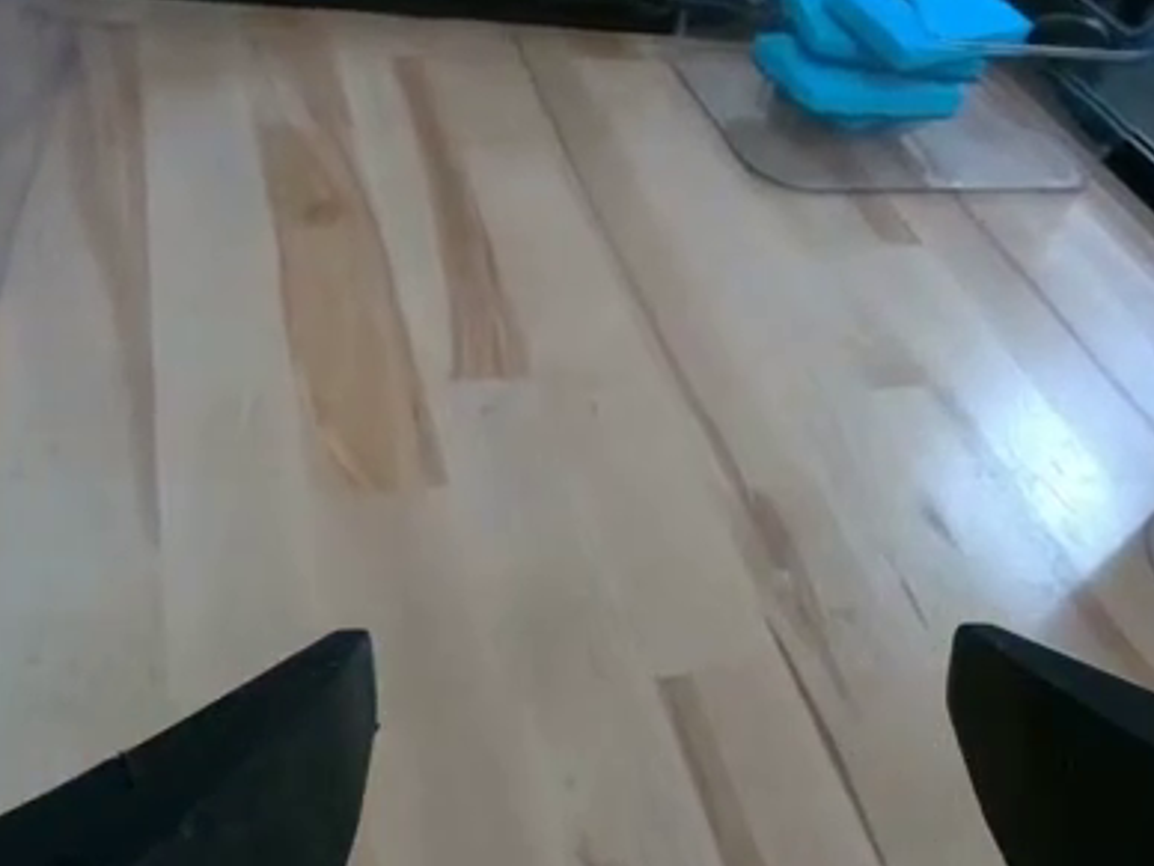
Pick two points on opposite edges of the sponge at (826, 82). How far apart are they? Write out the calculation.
True size ≈ 10.7 cm
Opposite edges: (755, 61), (943, 117)
Apparent size = sqrt((943 - 755)^2 + (117 - 61)^2) = 196 px
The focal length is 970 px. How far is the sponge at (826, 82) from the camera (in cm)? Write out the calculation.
Depth = focal length * true size / apparent size = 970 * 10.7 / 196 = 53.0 cm
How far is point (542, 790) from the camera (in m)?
0.25
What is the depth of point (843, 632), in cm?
30.6
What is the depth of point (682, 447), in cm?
34.4
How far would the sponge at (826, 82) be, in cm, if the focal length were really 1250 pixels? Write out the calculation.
Depth = focal length * true size / apparent size = 1250 * 10.7 / 196 = 68.2 cm
